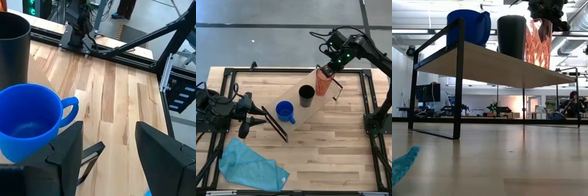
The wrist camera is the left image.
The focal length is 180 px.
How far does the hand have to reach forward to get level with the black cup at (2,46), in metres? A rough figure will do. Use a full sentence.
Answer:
To be level with the black cup at (2,46), the gripper must still advance 0.15 m.
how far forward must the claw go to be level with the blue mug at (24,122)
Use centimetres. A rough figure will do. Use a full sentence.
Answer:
The axial distance from the jaws to the blue mug at (24,122) is 15 cm.
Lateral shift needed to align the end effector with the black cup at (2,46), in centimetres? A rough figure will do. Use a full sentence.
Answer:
Centering the tool tip on the black cup at (2,46) calls for a sideways translation of 14 cm left.
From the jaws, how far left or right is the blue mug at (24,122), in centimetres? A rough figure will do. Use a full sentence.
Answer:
Measured sideways from the fingers, the position of the blue mug at (24,122) is 12 cm left.
